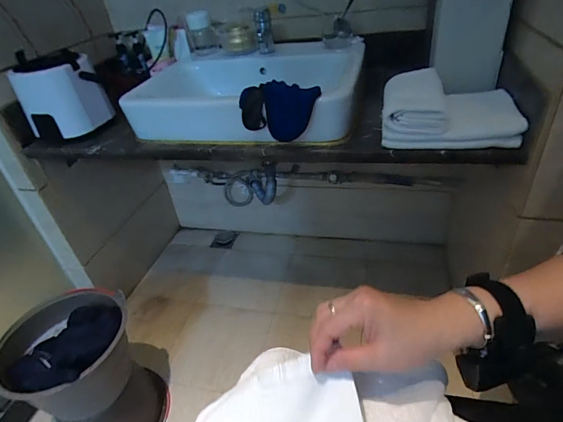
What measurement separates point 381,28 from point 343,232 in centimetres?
76.7

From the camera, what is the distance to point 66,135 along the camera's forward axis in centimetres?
89.9

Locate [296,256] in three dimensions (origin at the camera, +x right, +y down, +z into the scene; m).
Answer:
(0.058, 0.180, 1.440)

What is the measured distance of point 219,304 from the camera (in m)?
1.301

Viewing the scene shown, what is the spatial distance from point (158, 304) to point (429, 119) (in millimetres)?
1125

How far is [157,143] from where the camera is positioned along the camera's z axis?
83.9 cm

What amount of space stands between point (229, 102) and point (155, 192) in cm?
93.6

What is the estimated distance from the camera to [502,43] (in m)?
0.761

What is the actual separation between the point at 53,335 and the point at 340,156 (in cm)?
80.9

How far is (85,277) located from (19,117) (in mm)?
551

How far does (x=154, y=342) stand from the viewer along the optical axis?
1205mm

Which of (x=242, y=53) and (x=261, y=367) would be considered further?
(x=242, y=53)

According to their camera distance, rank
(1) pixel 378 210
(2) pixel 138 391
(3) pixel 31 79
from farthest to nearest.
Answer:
(1) pixel 378 210
(2) pixel 138 391
(3) pixel 31 79

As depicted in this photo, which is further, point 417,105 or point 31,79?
point 31,79

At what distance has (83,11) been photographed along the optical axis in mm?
1021

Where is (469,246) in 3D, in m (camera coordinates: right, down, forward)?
(0.720, 0.138, 1.389)

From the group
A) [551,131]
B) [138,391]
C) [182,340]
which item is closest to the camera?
[551,131]

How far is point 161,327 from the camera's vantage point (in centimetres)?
125.3

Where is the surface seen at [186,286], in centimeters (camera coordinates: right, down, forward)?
(-36.8, 29.1, 140.7)

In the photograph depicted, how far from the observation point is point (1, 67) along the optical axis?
2.830ft

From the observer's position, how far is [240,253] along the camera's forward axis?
58.33 inches

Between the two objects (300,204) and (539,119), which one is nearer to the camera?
(539,119)

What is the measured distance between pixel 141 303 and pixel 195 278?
0.213 metres
